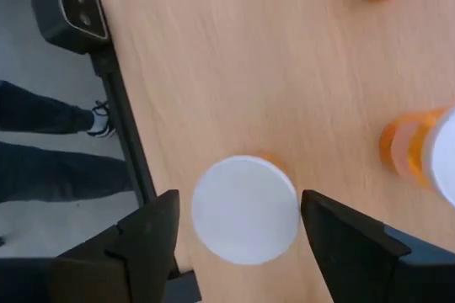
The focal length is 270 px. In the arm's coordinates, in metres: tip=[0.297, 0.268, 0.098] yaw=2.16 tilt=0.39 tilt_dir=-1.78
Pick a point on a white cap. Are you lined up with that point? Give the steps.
White cap: pixel (245, 201)
Going straight down, the gripper lands at: (244, 200)
Error right in the picture ≈ 0.002 m
Error up in the picture ≈ 0.002 m
Picture right, in the arm's axes = (cos(yaw), sin(yaw)) = (cos(2.16), sin(2.16)) = (-0.556, 0.831)
Picture up, in the arm's axes = (-sin(yaw), cos(yaw)) = (-0.831, -0.556)
Move = error right × picture right + error up × picture up = 0.002 × (-0.556, 0.831) + 0.002 × (-0.831, -0.556) = (-0.003, 0.001) m
New position = tip + move = (0.297, 0.268) + (-0.003, 0.001) = (0.294, 0.269) m
Length of the move = √((-0.003)² + 0.001²) = 0.003 m
Lined up (within 0.02 m)? 0.003 < 0.02, so yes
